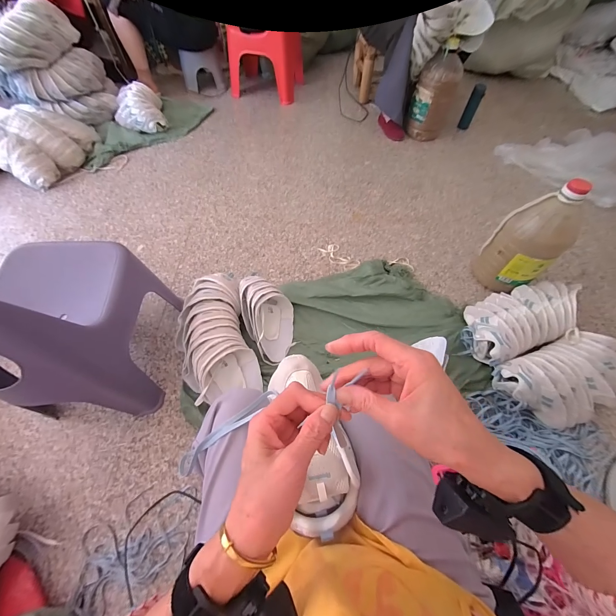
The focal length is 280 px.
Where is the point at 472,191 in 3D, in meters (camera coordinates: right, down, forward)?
(0.837, -0.592, 1.426)

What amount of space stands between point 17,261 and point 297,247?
871mm

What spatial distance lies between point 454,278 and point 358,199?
23.18 inches

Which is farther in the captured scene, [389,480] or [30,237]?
[30,237]

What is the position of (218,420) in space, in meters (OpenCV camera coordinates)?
(-0.142, 0.180, 0.447)

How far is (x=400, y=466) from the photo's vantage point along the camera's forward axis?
375 mm

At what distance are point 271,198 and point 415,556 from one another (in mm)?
1370

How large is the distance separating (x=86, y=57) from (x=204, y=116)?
0.661 m

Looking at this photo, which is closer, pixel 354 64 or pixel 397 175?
pixel 397 175

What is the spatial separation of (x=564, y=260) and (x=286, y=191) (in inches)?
52.28

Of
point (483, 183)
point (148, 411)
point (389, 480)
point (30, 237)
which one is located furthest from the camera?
point (483, 183)

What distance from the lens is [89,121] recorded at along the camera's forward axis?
62.18 inches

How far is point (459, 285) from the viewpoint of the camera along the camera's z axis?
1160mm

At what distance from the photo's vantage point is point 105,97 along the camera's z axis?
167.5 cm

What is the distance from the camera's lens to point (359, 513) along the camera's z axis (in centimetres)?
38.7

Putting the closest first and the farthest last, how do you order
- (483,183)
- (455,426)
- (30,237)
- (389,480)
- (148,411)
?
1. (455,426)
2. (389,480)
3. (148,411)
4. (30,237)
5. (483,183)

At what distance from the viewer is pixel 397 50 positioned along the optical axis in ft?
4.404

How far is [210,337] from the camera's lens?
32.79 inches

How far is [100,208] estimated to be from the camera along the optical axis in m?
1.321

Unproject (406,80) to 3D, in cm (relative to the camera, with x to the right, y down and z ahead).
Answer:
(50.2, -116.1, 142.9)

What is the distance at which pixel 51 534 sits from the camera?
69.3 centimetres

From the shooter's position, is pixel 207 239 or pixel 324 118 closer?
pixel 207 239

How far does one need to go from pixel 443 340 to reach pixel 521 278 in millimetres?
408
